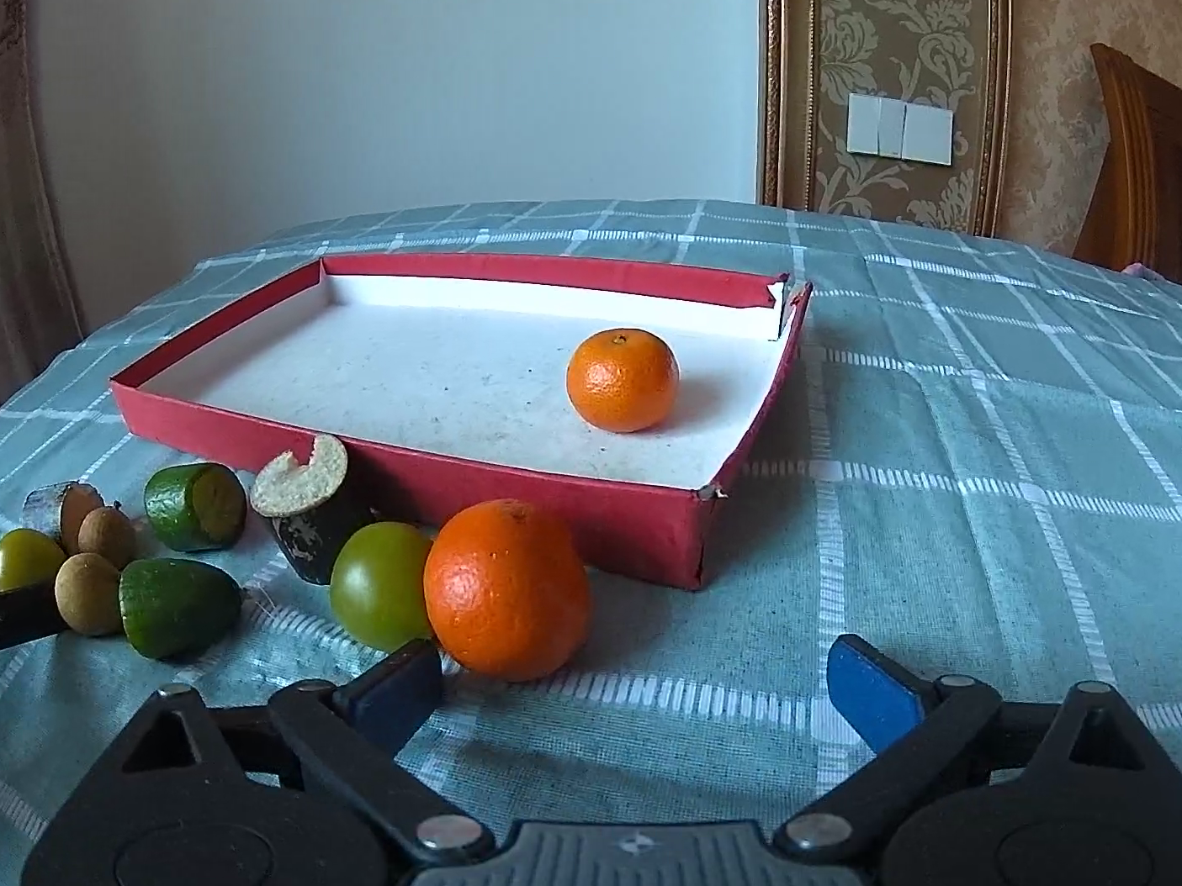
Prompt: A person stands across from the camera looking straight at it. To that person, is the dark green cut cucumber-like stub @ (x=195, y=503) on the right or left side of the larger orange @ (x=504, y=579)?
Response: Right

Prompt: If the larger orange @ (x=504, y=579) slid into the dark green cut cucumber-like stub, which way would the dark green cut cucumber-like stub get knocked from the camera's view, right or left?
Response: Left

